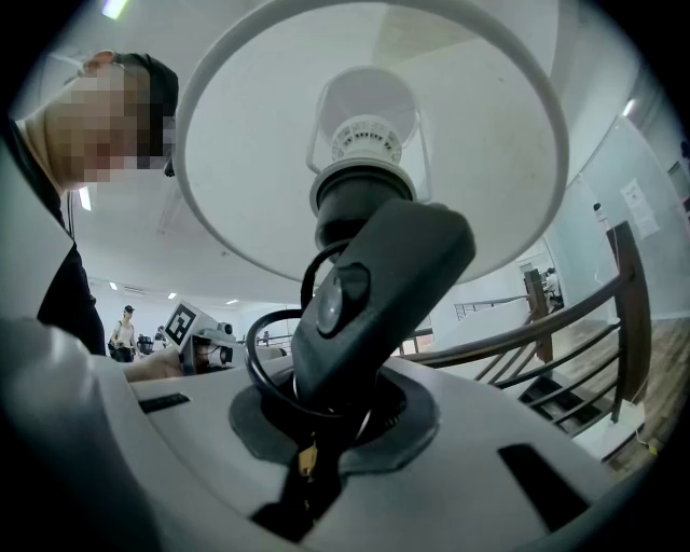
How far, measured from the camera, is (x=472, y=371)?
1.676 m

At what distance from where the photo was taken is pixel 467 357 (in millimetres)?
576

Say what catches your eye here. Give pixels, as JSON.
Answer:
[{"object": "shade", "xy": [485, 140]}, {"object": "railing", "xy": [604, 314]}]

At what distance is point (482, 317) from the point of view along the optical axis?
1.754 meters
